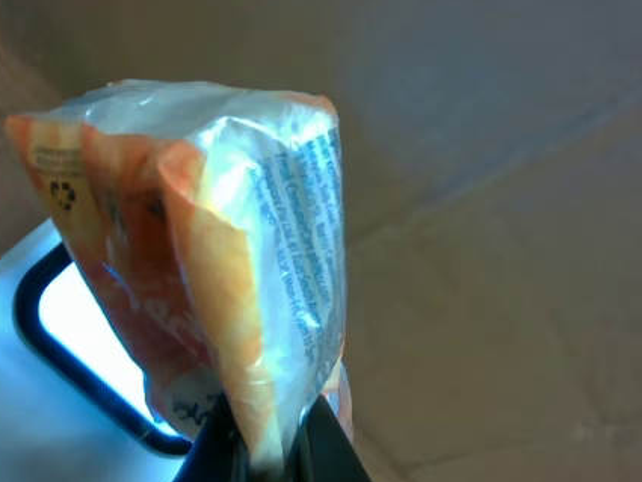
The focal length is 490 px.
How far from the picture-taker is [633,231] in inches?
7.50

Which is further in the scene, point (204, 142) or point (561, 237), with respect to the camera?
point (561, 237)

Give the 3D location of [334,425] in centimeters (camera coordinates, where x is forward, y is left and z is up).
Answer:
(7.7, -0.2, -2.9)

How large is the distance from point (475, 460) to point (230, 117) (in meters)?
0.278

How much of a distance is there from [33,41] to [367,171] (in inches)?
7.29

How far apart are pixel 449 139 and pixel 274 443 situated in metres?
0.152

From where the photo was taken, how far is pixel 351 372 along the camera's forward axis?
11.15 inches

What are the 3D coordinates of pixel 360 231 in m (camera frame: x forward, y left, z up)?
(0.233, -0.018, 0.004)

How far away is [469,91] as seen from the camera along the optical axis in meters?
0.185

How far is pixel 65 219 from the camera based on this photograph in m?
0.076

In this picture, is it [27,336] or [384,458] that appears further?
[384,458]

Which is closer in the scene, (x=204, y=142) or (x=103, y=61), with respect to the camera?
(x=204, y=142)

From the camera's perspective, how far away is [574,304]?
21.4 centimetres

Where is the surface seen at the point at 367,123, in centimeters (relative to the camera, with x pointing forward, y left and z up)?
(20.4, -1.9, 4.9)

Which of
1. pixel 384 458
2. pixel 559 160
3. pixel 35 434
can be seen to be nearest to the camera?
pixel 35 434

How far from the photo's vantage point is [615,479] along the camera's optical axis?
25.6cm

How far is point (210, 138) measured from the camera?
6.3 centimetres

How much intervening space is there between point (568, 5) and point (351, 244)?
126 millimetres

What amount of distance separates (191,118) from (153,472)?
105 mm

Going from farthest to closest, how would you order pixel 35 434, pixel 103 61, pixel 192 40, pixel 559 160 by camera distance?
pixel 103 61
pixel 192 40
pixel 559 160
pixel 35 434

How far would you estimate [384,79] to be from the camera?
19.3cm

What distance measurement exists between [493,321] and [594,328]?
0.040m

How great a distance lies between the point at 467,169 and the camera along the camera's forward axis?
200 mm
